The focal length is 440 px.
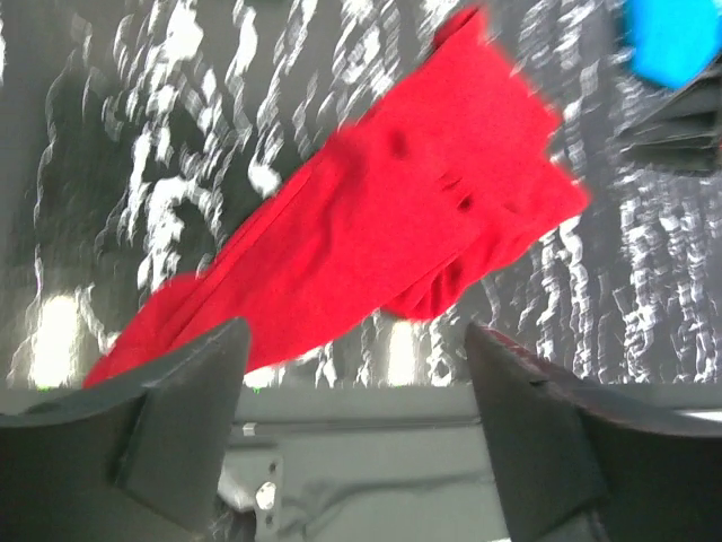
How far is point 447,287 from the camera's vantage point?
43.5cm

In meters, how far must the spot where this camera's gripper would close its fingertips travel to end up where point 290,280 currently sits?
0.219

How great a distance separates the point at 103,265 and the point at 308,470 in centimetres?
23.5

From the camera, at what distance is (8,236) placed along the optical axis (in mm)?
305

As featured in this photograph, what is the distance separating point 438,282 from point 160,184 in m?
0.262

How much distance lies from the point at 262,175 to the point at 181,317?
0.141 m

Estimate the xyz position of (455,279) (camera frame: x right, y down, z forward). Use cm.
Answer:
(9.2, 0.4, 43.6)

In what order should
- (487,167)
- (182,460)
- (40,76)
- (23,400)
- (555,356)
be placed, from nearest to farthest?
(182,460) → (23,400) → (40,76) → (487,167) → (555,356)

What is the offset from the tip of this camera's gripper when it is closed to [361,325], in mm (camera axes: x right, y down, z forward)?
(1, 28, 267)

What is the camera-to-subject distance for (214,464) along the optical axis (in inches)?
4.58

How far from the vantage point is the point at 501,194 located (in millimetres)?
467

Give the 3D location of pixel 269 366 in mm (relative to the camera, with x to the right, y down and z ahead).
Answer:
(-77, 75, 362)

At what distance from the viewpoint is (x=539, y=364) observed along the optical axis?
0.344 feet

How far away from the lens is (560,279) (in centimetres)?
53.7

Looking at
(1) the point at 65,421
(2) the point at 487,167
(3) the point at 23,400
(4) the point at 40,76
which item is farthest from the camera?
(2) the point at 487,167

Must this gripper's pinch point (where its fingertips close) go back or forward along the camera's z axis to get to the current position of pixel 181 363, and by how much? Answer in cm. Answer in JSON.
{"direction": "back", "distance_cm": 4.8}

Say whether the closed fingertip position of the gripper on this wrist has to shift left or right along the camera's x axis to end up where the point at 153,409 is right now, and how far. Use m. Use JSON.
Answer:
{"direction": "left", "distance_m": 0.037}

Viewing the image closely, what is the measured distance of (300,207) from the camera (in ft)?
1.217

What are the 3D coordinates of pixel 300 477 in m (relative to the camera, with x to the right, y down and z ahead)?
(-0.053, 0.172, 0.374)

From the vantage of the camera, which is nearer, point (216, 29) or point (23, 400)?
point (23, 400)

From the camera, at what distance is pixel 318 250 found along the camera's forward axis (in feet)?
1.204

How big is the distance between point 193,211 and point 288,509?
0.851ft

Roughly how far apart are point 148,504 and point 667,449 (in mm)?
84

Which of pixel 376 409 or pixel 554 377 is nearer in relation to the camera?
pixel 554 377

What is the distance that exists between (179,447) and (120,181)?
0.307m

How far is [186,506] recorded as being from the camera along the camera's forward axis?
0.098 meters

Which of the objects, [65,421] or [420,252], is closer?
[65,421]
